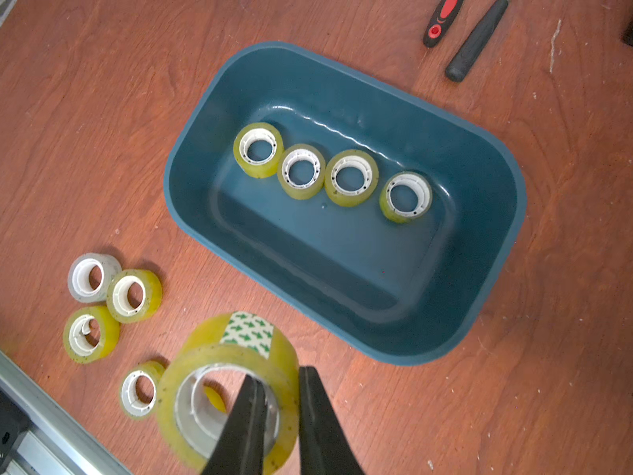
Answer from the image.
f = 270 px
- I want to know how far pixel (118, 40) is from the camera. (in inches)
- approximately 11.6 in
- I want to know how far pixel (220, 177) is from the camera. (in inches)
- approximately 10.4 in
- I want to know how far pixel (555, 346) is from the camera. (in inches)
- approximately 9.6 in
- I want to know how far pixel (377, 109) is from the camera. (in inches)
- approximately 8.8 in
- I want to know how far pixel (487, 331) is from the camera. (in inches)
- approximately 9.6 in
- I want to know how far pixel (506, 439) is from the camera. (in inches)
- approximately 9.2 in
